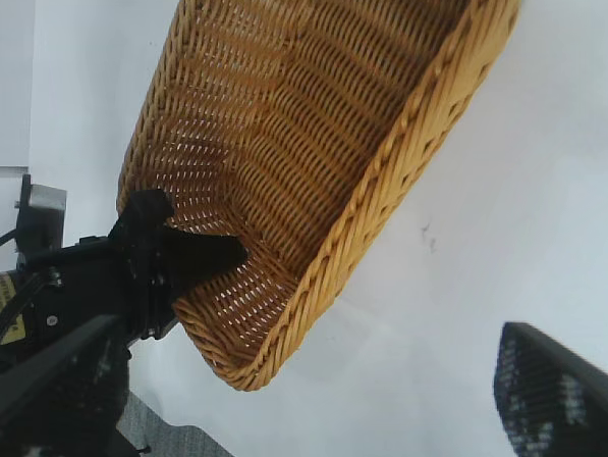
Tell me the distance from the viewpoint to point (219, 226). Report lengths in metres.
Seen from the camera, point (219, 226) lies at a depth of 0.38 metres.
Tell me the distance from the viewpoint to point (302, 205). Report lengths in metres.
Seen from the camera, point (302, 205) lies at a depth of 0.36 metres.
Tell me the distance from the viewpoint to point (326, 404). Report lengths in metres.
Seen from the camera, point (326, 404) lies at a depth of 0.37 metres.
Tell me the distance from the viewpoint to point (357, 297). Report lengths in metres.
Seen from the camera, point (357, 297) lies at a depth of 0.34 metres.
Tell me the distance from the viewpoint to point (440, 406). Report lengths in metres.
Seen from the camera, point (440, 406) lies at a depth of 0.31 metres.
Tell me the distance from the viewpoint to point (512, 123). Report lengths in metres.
Seen from the camera, point (512, 123) lies at a depth of 0.26 metres.
